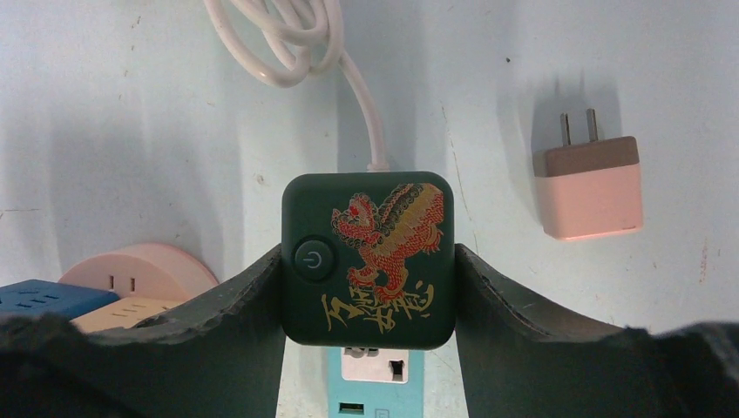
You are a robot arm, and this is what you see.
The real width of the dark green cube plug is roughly 5.4 centimetres.
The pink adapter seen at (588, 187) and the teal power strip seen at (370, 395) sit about 13.8 centimetres from each other.
